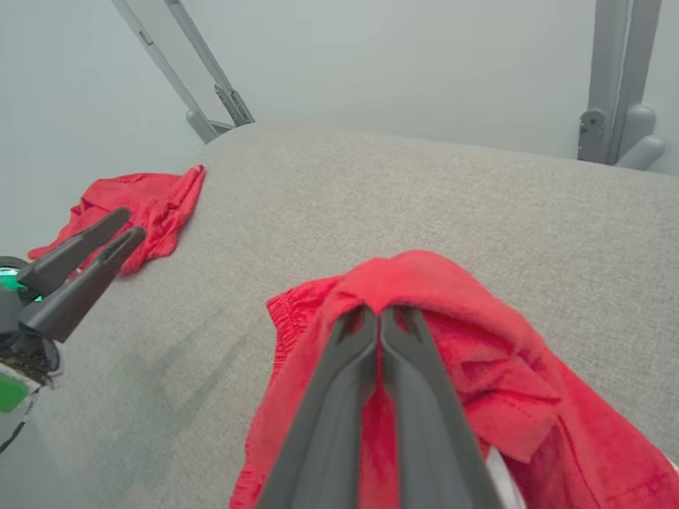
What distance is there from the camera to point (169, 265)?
0.480 meters

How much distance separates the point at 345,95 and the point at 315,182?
20.01 inches

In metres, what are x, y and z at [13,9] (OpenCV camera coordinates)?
(-0.664, -0.500, 0.808)

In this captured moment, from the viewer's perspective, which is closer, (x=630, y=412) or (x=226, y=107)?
(x=630, y=412)

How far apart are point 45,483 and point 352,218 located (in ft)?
1.258

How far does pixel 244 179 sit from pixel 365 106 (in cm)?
45.4

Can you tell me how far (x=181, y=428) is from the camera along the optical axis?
13.28 inches

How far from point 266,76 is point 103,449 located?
0.925 meters

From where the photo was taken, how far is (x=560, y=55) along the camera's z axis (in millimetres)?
545

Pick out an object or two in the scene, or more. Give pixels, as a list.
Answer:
- garment [492,350]
- red cloth [133,207]

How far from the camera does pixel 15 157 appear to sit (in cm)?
89.2

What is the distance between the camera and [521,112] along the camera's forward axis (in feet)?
2.136

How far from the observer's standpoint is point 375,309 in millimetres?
91

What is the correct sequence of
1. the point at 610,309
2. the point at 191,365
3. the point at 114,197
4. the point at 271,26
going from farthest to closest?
the point at 271,26 > the point at 114,197 > the point at 191,365 > the point at 610,309

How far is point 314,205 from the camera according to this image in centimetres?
44.4

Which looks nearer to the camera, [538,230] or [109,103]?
[538,230]

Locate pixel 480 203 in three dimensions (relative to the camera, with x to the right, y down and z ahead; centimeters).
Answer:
(13.4, -4.8, 36.4)

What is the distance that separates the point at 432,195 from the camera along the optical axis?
15.41 inches
